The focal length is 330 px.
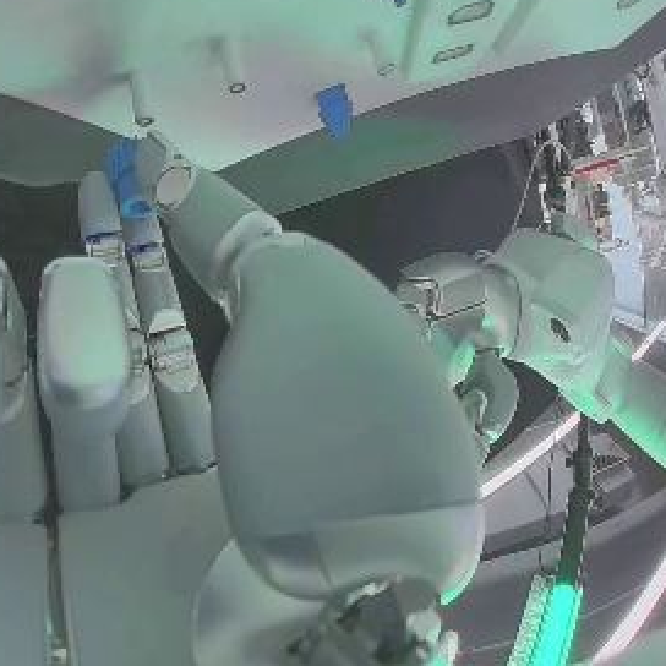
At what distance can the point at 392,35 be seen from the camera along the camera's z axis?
148mm

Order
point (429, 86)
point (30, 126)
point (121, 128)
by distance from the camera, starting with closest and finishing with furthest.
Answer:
point (30, 126) → point (121, 128) → point (429, 86)

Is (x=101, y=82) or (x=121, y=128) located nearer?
(x=101, y=82)

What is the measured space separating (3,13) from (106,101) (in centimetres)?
7.1

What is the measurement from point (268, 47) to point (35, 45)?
0.101 m

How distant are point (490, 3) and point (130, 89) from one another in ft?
0.572

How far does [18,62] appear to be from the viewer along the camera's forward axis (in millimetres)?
61

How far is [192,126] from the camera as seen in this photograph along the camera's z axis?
17.5cm

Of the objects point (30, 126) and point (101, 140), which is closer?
point (30, 126)

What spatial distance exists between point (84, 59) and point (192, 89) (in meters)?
0.062

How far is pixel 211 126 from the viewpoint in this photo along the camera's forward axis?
187 millimetres

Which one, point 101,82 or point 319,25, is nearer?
point 101,82

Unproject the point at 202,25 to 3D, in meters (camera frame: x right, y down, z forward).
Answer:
(-0.044, -0.094, 0.096)

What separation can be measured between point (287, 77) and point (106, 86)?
0.098 m

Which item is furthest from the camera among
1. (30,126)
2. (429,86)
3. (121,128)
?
(429,86)

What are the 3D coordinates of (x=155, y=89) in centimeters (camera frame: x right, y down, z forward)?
(-8.0, -9.3, 12.2)

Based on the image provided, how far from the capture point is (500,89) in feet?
0.896

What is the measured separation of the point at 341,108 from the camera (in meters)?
0.189

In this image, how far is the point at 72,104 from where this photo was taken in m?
0.100

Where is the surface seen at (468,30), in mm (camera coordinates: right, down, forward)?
(83, -122, 146)

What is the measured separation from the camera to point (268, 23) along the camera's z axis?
0.361 feet

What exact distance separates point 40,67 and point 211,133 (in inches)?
5.20

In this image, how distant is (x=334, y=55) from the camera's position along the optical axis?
15.3 centimetres
